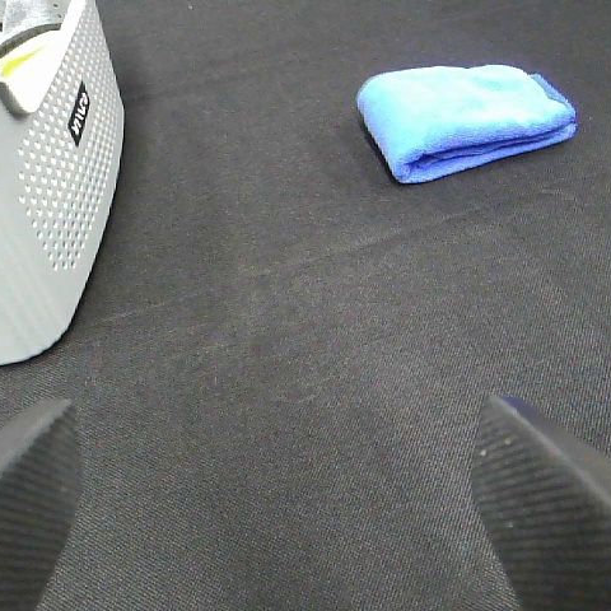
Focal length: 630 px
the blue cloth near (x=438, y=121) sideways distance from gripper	right by 13.7 centimetres
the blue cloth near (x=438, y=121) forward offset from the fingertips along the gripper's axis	41.7 centimetres
